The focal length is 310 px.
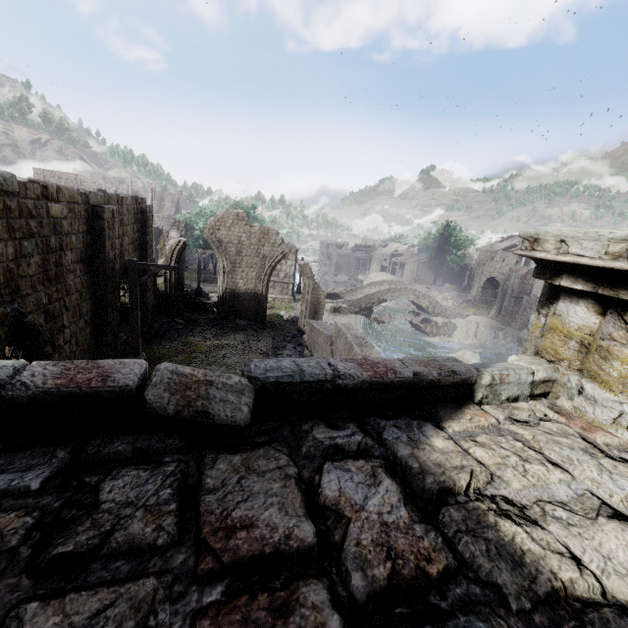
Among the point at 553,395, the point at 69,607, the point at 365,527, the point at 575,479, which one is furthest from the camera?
the point at 553,395

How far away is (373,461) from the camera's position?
5.40ft

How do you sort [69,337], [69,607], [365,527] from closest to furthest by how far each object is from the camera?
[69,607]
[365,527]
[69,337]

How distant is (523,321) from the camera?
3622cm

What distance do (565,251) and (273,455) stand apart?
247cm

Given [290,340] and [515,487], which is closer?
[515,487]

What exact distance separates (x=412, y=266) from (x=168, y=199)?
54197 mm

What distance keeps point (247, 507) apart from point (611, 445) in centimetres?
237

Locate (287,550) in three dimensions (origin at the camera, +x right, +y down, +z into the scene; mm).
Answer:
(-98, 863, 1144)

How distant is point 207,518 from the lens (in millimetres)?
1226

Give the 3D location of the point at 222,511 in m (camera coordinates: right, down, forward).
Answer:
(-0.37, 0.79, 1.26)

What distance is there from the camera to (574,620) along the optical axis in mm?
1041

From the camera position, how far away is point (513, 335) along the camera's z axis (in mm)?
34594

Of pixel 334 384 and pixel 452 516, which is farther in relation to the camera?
pixel 334 384

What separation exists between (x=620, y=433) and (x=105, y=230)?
489 inches

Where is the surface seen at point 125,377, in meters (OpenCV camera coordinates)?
(-0.98, 0.33, 1.62)

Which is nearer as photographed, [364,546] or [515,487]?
[364,546]

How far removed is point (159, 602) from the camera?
0.95 meters

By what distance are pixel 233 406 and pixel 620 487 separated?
2.14m

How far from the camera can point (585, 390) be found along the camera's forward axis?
2408mm

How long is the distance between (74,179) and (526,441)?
2654 inches

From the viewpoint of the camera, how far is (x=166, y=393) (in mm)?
1642

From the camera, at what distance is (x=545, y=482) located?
1.66 metres
